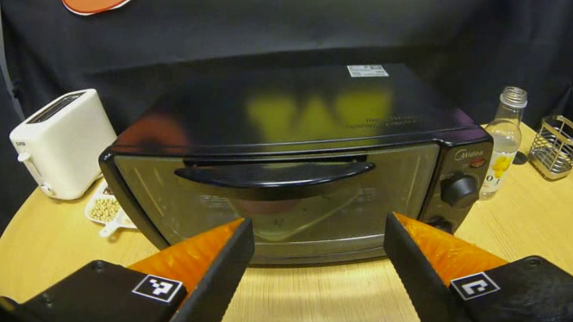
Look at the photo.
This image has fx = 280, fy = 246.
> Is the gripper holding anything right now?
No, the gripper's jaws are open and empty.
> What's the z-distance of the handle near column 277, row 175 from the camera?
169 millimeters.
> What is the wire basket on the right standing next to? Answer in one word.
Bottle
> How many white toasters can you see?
There is one white toaster.
